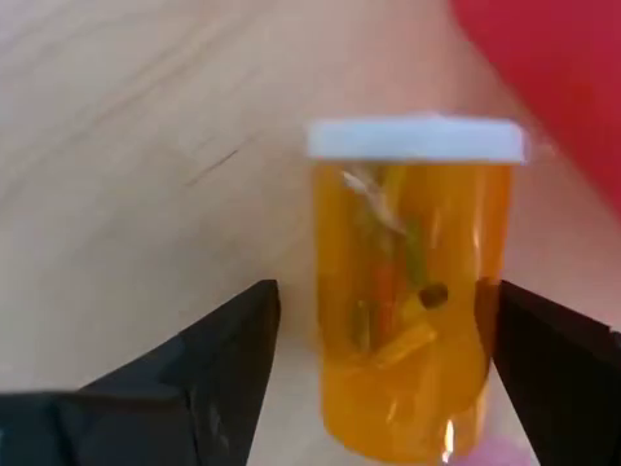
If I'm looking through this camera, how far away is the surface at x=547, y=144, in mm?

113 mm

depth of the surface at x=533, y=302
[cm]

8.6 cm

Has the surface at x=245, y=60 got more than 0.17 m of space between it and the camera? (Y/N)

N

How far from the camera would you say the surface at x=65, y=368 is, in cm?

10.1 cm

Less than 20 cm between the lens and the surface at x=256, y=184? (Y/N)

Y

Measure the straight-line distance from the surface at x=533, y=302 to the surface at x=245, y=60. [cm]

8.6 cm

